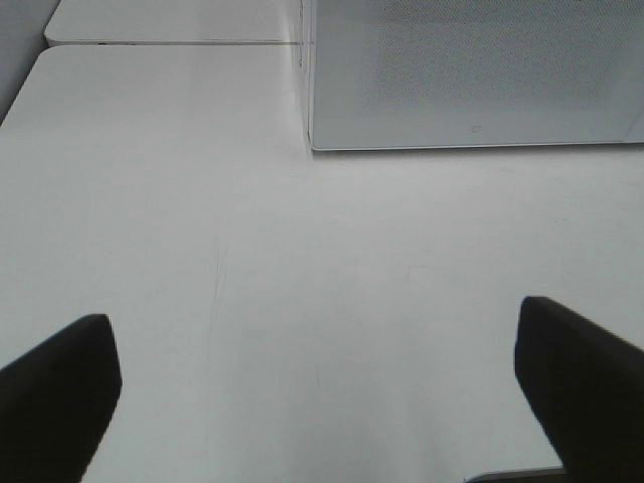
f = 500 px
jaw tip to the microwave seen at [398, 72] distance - 38.6 centimeters
